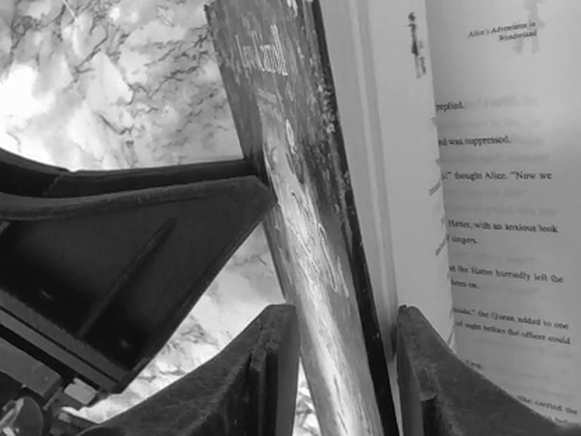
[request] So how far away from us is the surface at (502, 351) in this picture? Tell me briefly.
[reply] It's about 0.213 m away.
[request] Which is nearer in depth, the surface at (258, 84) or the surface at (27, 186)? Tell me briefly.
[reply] the surface at (258, 84)
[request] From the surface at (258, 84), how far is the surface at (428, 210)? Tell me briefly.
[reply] approx 0.062 m
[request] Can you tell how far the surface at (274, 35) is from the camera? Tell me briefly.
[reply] Estimated at 0.148 m.
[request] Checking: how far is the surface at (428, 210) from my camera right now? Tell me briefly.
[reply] The surface at (428, 210) sits about 0.161 m away.
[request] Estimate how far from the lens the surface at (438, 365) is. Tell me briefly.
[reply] It's roughly 0.096 m from the lens.
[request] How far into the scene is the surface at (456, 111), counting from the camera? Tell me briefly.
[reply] 0.190 m.
